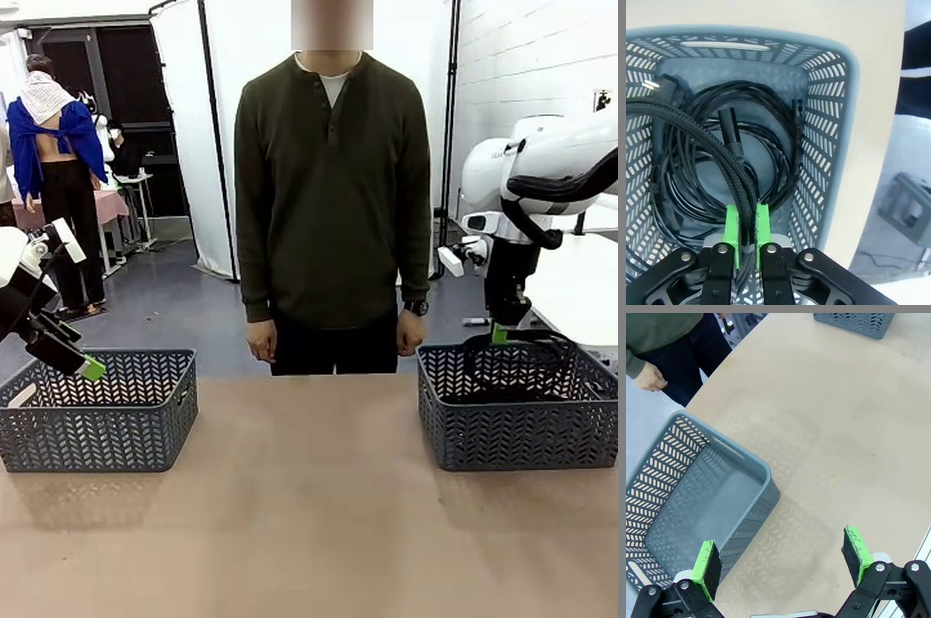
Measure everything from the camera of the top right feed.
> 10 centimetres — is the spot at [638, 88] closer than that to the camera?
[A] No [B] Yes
A
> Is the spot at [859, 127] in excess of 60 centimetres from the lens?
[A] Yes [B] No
B
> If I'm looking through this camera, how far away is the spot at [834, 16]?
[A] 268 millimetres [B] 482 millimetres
A
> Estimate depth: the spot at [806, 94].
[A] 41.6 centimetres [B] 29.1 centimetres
B
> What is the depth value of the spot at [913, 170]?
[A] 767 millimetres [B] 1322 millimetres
B
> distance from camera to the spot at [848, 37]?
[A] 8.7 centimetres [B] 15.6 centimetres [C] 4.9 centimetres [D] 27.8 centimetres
D
